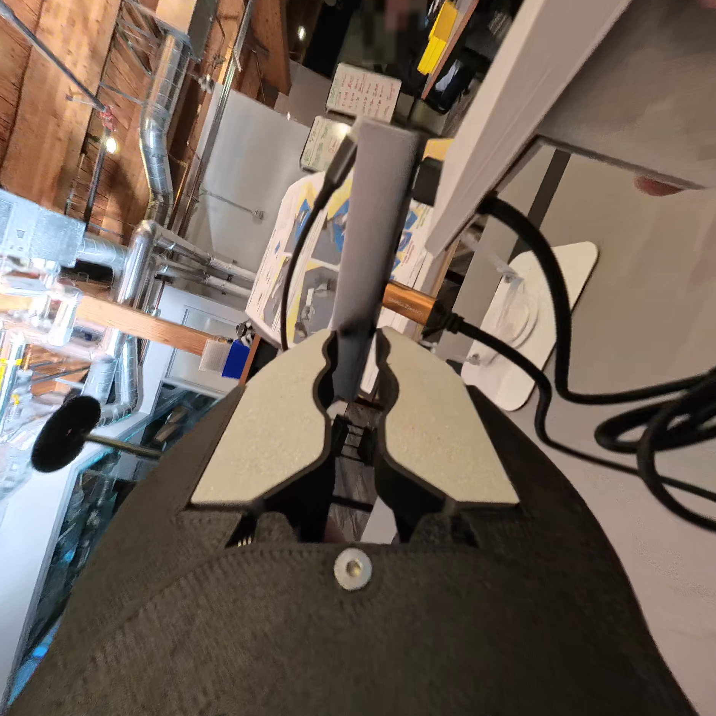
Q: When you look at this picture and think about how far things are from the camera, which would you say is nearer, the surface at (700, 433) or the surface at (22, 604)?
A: The surface at (700, 433).
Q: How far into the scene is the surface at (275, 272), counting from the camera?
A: 0.574 meters.
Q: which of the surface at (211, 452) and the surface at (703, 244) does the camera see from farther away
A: The surface at (703, 244).
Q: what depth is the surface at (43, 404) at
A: 2.921 meters.
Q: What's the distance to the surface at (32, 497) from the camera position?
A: 2.609 meters.
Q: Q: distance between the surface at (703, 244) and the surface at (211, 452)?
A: 0.390 meters.
